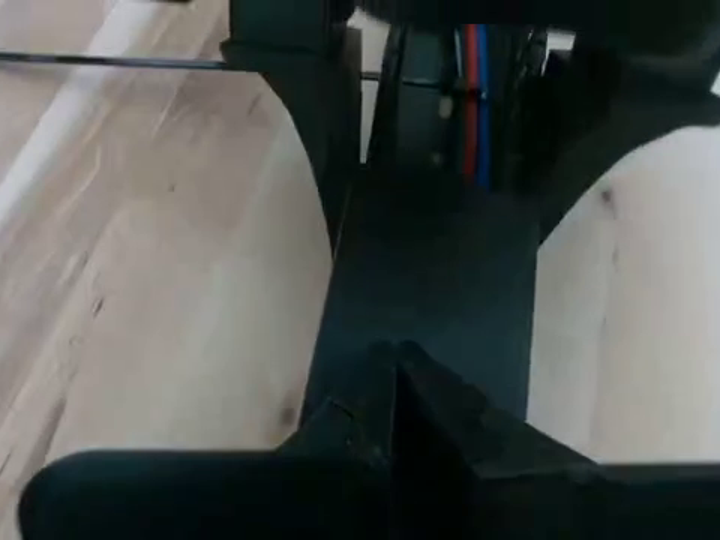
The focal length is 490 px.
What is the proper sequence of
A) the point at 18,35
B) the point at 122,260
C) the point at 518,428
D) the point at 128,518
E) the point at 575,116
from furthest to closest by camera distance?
the point at 18,35
the point at 122,260
the point at 575,116
the point at 518,428
the point at 128,518

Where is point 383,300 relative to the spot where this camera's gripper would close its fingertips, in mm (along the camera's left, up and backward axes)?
(1, 12, -14)

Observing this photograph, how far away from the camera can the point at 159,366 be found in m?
0.142

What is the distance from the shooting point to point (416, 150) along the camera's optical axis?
0.446 feet

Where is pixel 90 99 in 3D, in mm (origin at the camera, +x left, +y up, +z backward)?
(96, 61, -169)

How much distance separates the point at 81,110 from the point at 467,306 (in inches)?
5.86

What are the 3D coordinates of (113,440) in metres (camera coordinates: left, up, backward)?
(0.071, -0.049, -0.136)

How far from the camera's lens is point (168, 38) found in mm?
179

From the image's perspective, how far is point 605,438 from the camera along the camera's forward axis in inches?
5.63

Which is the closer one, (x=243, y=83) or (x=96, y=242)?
(x=96, y=242)

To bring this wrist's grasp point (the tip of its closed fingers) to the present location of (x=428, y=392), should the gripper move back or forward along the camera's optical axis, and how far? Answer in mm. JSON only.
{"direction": "back", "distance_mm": 31}

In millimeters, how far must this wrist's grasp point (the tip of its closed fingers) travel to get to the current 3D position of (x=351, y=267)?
28

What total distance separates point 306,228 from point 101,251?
0.066m

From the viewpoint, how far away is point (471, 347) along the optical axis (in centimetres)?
11.9

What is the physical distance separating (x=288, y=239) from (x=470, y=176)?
0.060 m

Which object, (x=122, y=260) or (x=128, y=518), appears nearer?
(x=128, y=518)

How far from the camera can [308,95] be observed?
120 millimetres

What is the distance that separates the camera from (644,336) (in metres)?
0.153

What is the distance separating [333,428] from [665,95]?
10.8 centimetres

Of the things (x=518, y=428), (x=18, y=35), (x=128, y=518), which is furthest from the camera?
(x=18, y=35)

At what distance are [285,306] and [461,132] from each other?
7.3 cm

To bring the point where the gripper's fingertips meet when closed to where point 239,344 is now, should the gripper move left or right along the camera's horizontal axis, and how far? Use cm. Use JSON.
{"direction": "left", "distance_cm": 4.4}

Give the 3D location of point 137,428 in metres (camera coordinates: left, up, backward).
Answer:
(0.065, -0.046, -0.137)

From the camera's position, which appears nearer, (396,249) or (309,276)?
(396,249)

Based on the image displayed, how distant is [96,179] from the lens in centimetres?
16.0

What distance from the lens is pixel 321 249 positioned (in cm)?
15.7

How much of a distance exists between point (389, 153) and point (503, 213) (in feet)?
0.116
